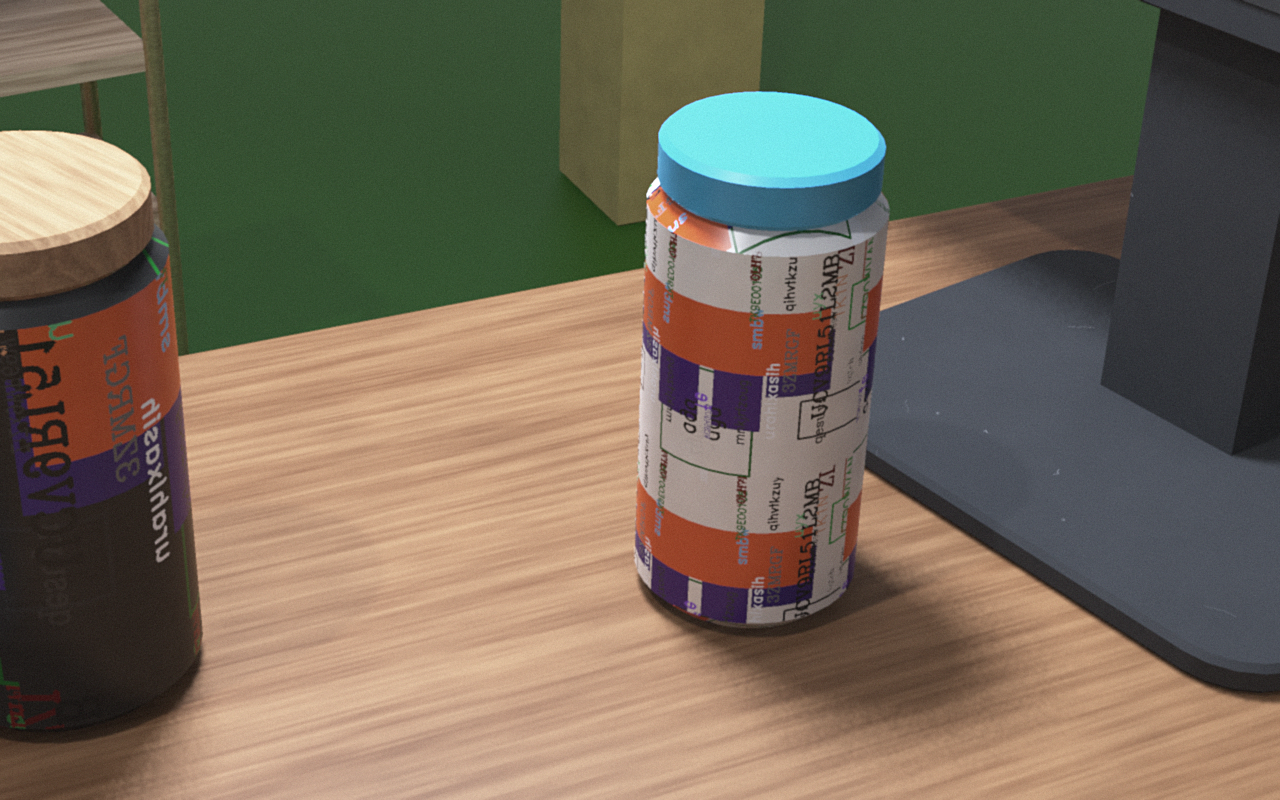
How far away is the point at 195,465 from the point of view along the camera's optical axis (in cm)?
68.1

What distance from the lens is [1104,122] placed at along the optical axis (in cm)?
323.1

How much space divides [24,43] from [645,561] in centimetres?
131.3

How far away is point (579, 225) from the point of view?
287.4 centimetres

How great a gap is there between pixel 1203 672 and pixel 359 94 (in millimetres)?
2754

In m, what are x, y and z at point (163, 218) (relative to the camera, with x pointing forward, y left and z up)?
(1.847, 0.407, 0.155)

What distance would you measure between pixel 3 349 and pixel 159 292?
42 millimetres

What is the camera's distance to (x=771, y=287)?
1.816 feet

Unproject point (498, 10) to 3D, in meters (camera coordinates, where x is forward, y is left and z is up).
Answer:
(3.562, 0.233, 0.642)

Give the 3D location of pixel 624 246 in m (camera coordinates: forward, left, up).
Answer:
(2.824, 0.020, 0.200)

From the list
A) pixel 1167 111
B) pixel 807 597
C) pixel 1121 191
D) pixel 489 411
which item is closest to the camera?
pixel 807 597

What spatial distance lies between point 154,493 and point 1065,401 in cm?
31.2

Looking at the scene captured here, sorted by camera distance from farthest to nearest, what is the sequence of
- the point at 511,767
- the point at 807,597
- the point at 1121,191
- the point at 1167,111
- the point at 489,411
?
the point at 1121,191, the point at 489,411, the point at 1167,111, the point at 807,597, the point at 511,767

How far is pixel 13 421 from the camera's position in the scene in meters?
0.51

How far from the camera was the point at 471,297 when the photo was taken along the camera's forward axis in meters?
2.69

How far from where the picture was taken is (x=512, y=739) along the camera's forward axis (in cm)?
57.0

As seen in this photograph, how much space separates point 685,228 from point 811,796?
0.15 metres

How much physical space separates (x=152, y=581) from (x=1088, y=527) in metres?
0.28

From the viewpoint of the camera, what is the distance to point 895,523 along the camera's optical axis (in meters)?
0.66

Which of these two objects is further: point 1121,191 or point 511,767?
point 1121,191

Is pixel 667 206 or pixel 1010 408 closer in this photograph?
pixel 667 206

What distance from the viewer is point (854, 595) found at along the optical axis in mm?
631
